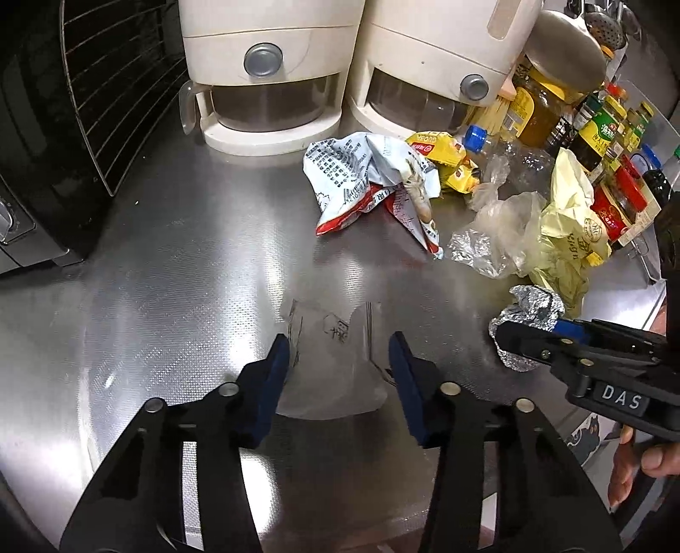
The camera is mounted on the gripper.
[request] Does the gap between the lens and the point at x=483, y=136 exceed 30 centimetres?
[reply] No.
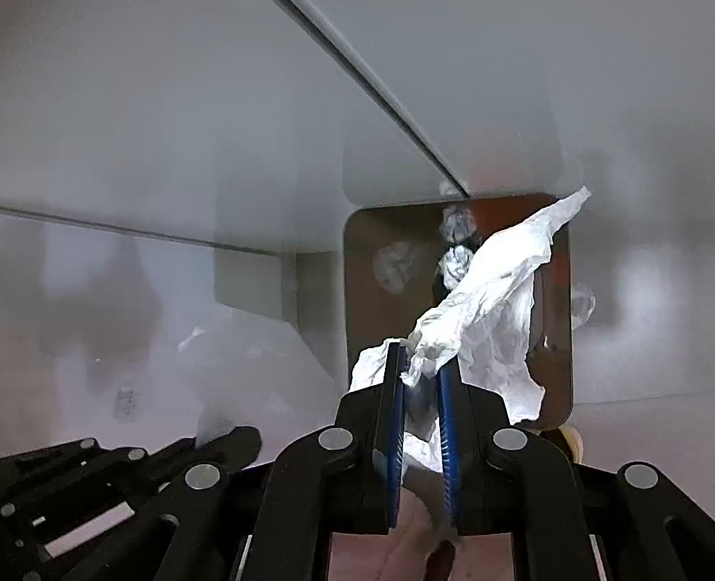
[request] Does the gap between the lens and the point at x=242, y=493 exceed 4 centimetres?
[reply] Yes.
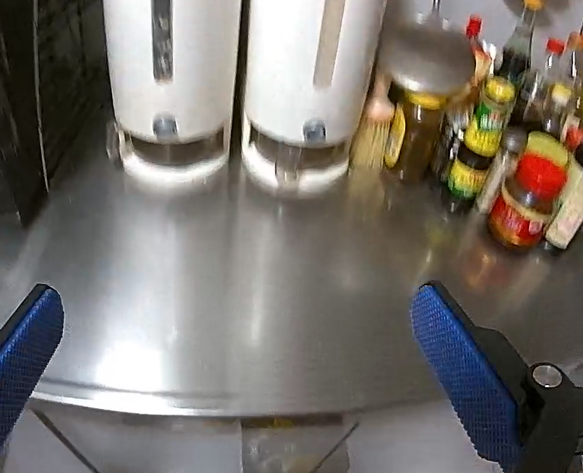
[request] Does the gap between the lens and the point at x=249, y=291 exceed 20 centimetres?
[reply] Yes.
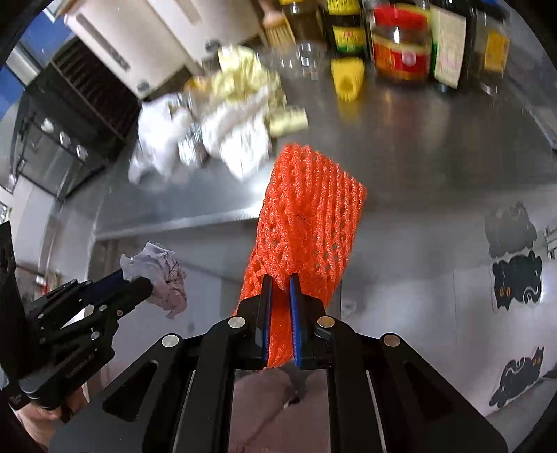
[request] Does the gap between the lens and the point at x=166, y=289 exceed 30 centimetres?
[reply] No.
